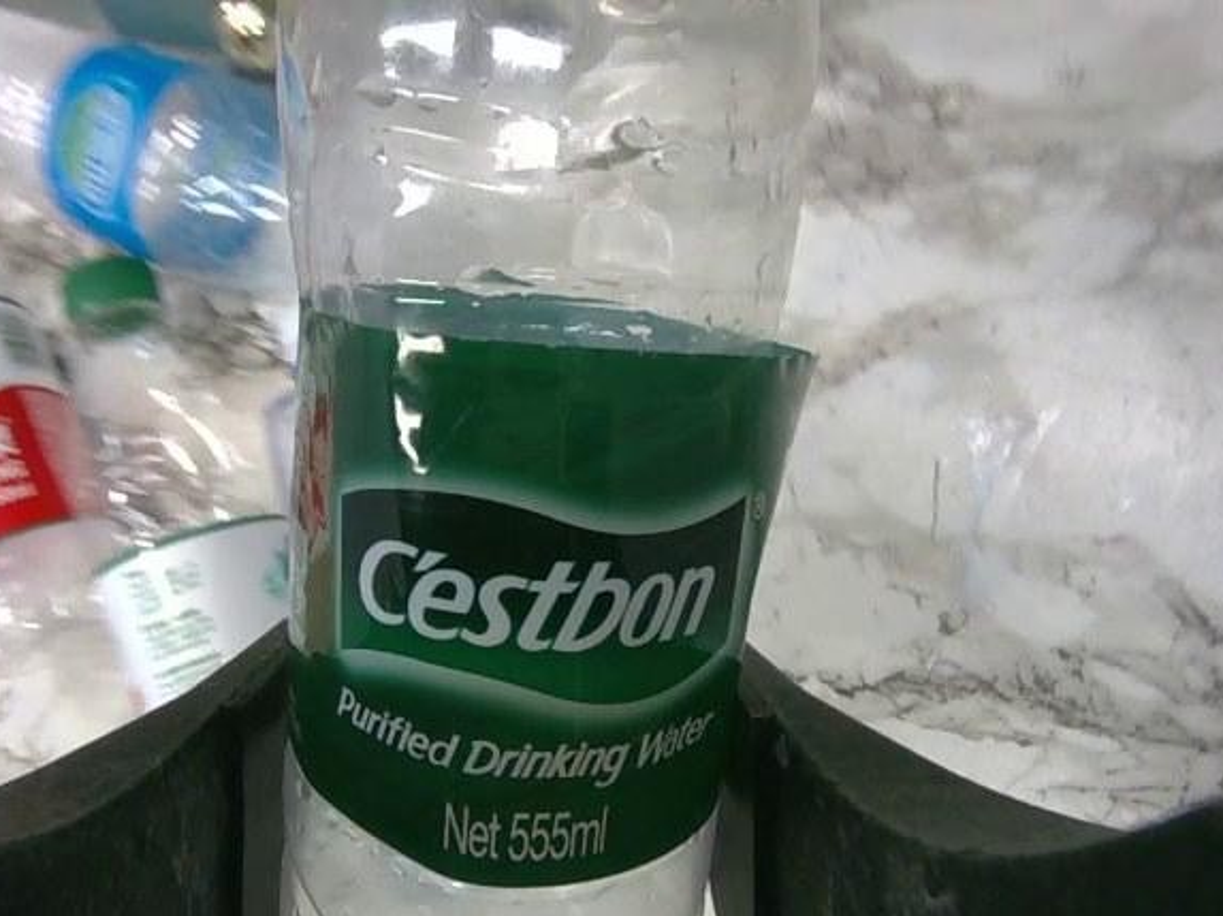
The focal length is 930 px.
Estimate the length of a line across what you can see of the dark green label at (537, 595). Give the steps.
True size ≈ 5.0 cm
Edge pixels: (296, 545), (743, 638)
Size in the image = √((743 − 296)² + (638 − 545)²) = 457 px
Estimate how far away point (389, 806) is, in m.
0.096
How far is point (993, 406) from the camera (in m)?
0.251
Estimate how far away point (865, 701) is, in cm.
26.6
